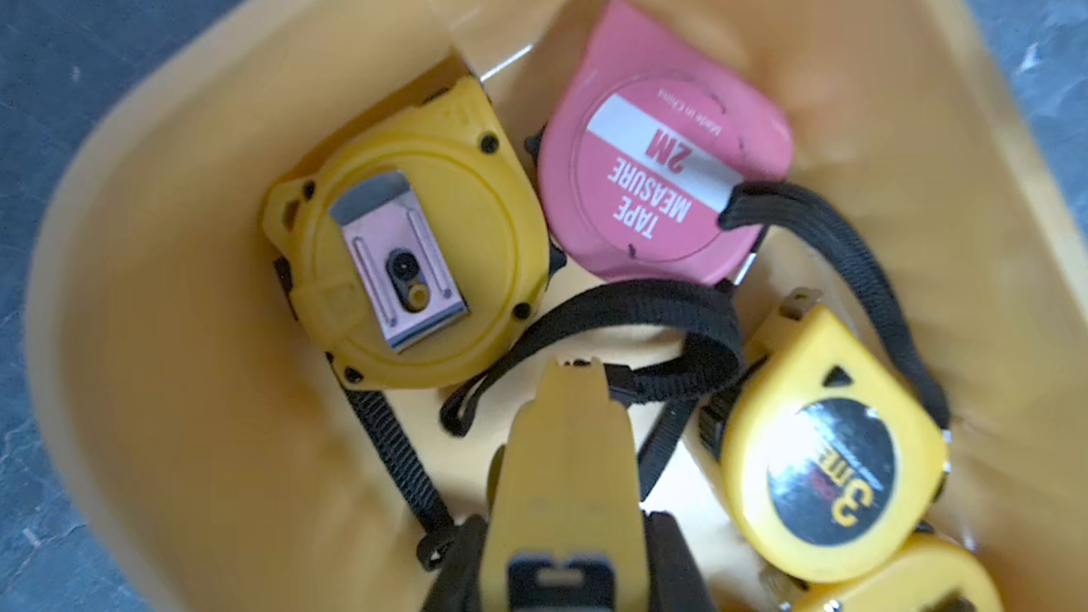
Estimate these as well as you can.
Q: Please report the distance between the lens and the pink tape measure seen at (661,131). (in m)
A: It's about 0.131 meters away.
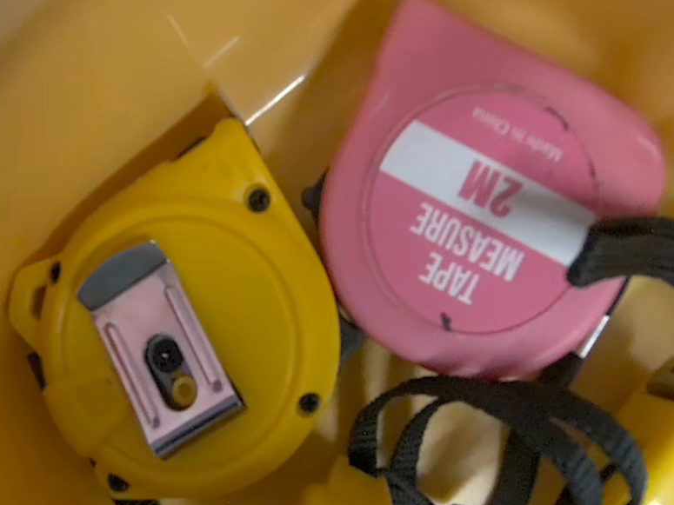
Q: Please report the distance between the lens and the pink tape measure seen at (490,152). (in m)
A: It's about 0.106 meters away.
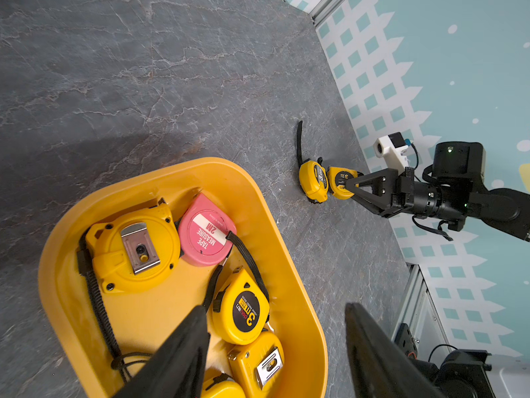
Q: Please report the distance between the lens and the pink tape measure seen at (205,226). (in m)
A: It's about 0.222 meters away.
